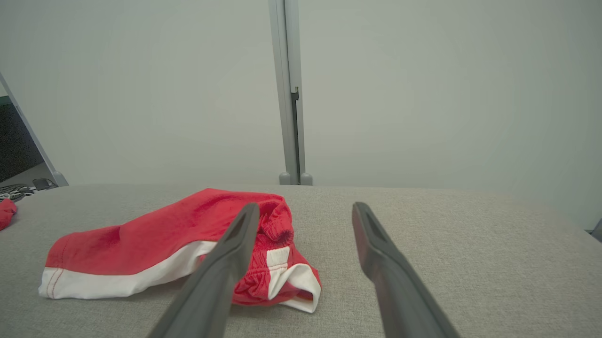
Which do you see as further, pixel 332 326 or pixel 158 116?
pixel 158 116

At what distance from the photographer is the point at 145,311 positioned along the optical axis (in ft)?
0.714

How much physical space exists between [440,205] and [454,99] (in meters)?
0.392

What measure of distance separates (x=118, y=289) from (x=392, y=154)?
0.686 meters

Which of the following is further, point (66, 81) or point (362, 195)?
point (66, 81)

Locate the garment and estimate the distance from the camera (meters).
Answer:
(165, 239), 0.241 meters

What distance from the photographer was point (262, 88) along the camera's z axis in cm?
66.1

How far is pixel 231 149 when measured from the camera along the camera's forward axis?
77.0 centimetres

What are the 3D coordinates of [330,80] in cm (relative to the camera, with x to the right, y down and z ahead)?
(8.0, -28.8, 62.3)

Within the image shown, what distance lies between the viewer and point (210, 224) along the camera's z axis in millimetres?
229

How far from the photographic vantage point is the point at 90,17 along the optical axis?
62.5 cm

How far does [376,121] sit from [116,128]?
866 millimetres

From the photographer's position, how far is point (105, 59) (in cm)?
67.8

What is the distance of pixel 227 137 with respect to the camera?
749mm

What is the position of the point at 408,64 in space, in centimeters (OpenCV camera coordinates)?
(27.0, -31.0, 57.4)

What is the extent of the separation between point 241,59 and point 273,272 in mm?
628

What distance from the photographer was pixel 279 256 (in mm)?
197

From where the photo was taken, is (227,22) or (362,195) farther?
(227,22)
